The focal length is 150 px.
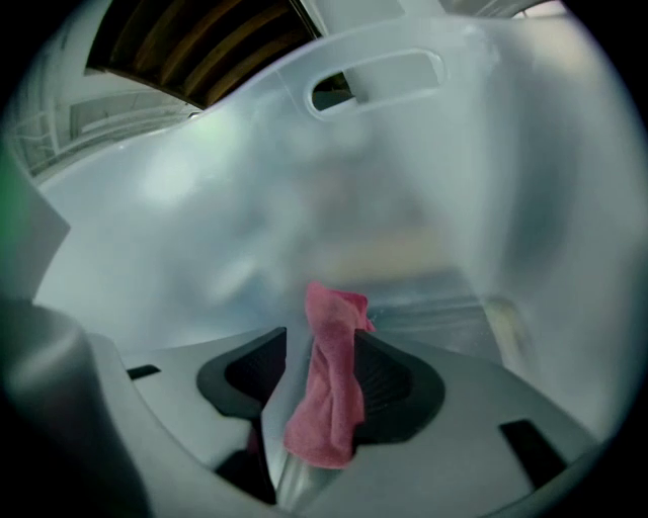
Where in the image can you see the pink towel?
(329, 390)

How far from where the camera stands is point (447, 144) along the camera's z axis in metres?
0.291

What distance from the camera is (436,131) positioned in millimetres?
292
